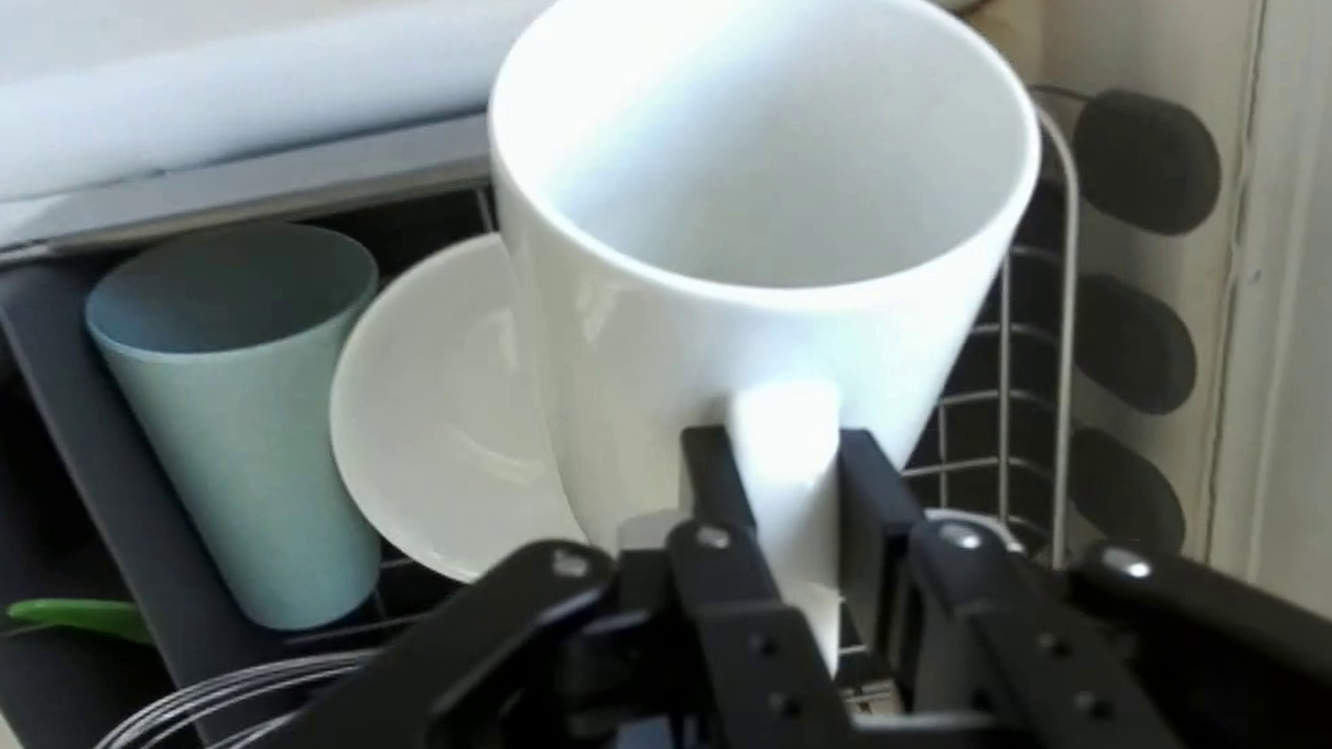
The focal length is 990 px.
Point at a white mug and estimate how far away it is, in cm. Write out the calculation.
Position in the image: (651, 350)
Edges: (492, 169), (952, 362)
Apparent span = √((952 − 492)² + (362 − 169)²) = 499 px
Actual span ≈ 8.4 cm
Distance = focal length × actual span ÷ apparent span = 990 × 8.4 ÷ 499 = 16.7 cm
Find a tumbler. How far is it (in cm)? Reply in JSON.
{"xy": [251, 430], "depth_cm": 30.6}
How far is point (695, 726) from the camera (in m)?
0.105
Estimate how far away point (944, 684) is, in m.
0.113
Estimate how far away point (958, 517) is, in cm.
13.4
